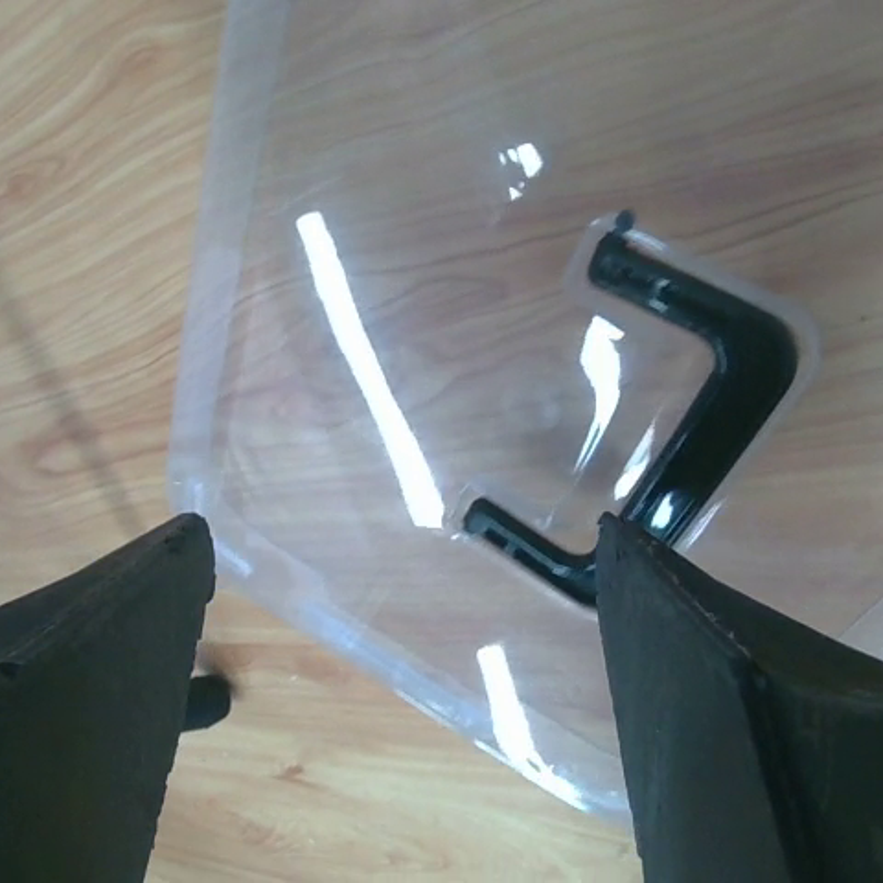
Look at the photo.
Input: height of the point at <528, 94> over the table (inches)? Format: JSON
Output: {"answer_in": 0}
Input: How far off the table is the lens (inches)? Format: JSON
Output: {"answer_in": 6}
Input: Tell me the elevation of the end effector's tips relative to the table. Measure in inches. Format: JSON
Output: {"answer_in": 2}
